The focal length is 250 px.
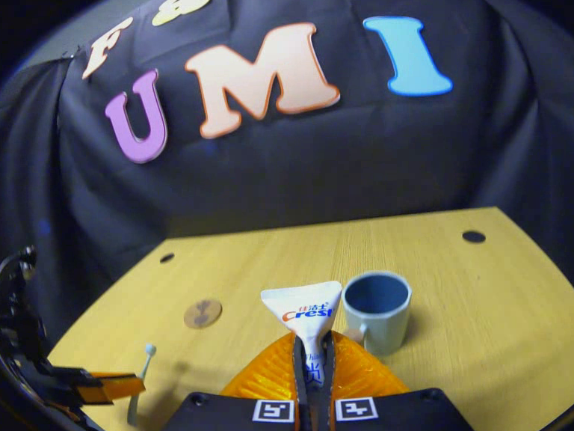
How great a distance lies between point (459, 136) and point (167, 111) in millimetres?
828

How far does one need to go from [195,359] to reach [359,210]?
21.91 inches

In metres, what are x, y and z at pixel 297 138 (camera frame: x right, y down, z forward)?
(0.024, -0.224, 0.586)

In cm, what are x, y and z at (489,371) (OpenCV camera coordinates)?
(23.1, 20.3, 14.0)

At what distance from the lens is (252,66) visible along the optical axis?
1.695 ft

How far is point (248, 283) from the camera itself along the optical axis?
460 millimetres

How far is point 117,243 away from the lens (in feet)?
2.339

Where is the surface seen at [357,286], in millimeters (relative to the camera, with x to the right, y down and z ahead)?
(83, 95, 262)

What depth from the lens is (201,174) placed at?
671 mm

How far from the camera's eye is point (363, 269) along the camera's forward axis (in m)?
0.414

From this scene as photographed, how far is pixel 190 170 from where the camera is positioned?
671 mm

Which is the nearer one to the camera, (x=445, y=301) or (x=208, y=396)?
(x=208, y=396)

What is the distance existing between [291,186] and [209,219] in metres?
0.288

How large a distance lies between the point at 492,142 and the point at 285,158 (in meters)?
0.600

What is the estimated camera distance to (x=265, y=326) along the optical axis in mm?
336

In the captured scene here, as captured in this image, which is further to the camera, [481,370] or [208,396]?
[481,370]

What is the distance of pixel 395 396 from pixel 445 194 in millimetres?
666

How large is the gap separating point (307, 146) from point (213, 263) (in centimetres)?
41.0

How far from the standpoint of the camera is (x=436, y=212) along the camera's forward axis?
0.588 metres

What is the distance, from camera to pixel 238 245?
25.28 inches

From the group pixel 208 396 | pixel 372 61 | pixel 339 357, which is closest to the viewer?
pixel 208 396

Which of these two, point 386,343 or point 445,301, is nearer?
point 386,343

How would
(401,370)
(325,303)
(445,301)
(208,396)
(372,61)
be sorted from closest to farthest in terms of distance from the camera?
(208,396) < (325,303) < (401,370) < (445,301) < (372,61)
